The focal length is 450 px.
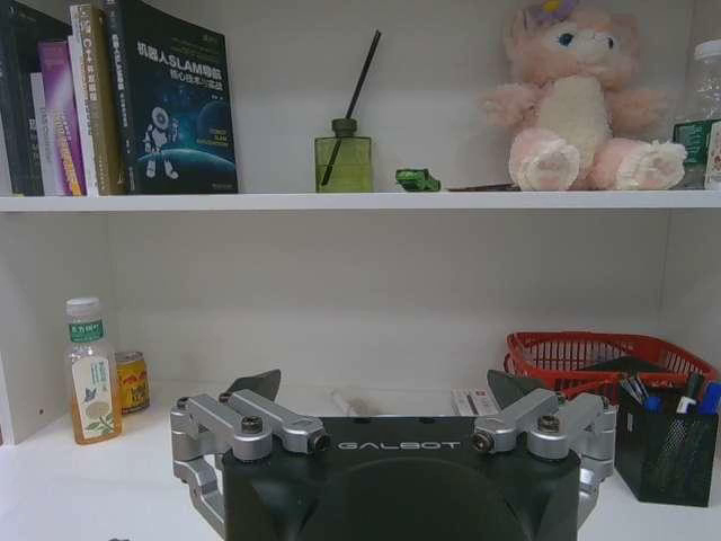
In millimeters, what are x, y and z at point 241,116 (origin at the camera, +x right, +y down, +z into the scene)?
(-203, -267, 737)

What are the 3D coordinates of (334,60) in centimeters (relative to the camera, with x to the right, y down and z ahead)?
(-4.7, -34.7, 70.8)

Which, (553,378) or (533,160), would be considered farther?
(553,378)

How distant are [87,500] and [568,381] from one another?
1.959 feet

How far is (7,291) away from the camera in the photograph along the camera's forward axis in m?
0.603

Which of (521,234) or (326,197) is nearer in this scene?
(326,197)

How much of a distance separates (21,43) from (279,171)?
0.382 m

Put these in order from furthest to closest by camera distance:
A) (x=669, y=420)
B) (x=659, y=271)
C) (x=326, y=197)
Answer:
(x=659, y=271) → (x=669, y=420) → (x=326, y=197)

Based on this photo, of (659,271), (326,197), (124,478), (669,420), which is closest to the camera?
(326,197)

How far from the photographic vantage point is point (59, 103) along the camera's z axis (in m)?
0.594

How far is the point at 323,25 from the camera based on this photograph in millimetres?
699

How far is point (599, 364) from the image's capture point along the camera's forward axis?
2.340ft

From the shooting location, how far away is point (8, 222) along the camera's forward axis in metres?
0.604

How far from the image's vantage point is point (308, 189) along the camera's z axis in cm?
52.2

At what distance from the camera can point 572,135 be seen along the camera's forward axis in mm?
566

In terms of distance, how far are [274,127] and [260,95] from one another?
5.7cm

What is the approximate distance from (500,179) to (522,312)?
0.224m

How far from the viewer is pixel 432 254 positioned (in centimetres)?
74.6

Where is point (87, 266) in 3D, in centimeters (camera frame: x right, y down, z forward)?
(-47.5, -1.7, 75.5)

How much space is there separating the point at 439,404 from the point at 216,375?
0.414 metres

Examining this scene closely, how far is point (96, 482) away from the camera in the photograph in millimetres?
527

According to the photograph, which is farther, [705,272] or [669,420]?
[705,272]

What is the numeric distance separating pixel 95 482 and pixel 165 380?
12.68 inches
